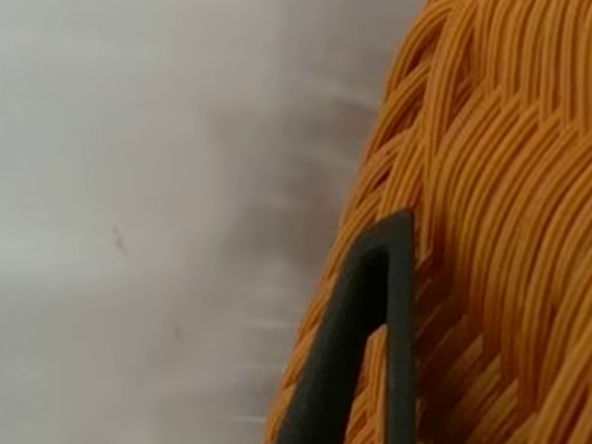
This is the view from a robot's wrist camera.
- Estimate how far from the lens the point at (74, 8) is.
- 5.4 inches
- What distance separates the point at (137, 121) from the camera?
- 5.7 inches
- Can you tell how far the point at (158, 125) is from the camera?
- 5.8 inches
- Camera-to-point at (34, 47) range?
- 5.3 inches
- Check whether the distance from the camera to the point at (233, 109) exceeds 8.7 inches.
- no
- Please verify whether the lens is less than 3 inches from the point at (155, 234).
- no
